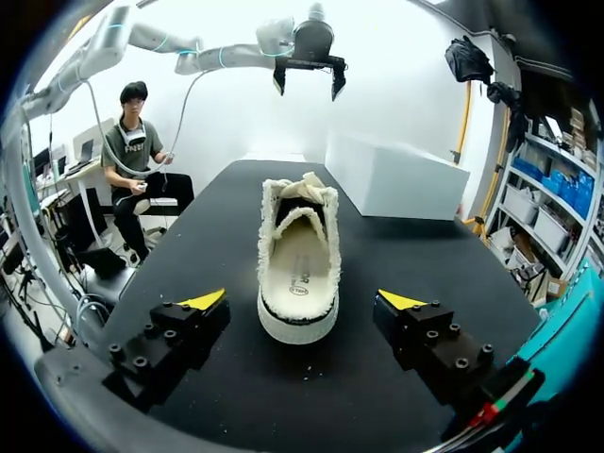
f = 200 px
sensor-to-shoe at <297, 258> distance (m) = 0.20
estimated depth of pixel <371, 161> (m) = 0.35
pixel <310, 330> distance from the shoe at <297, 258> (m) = 0.07
